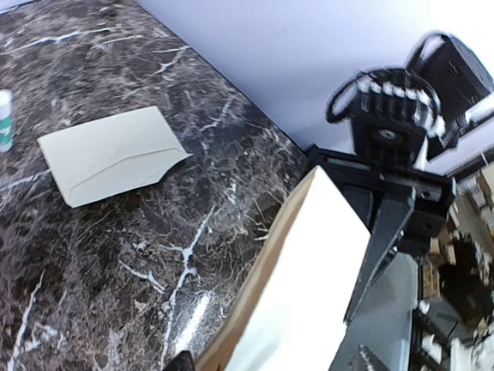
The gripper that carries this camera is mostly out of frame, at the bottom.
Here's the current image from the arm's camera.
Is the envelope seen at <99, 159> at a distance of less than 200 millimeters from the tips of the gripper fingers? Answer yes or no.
No
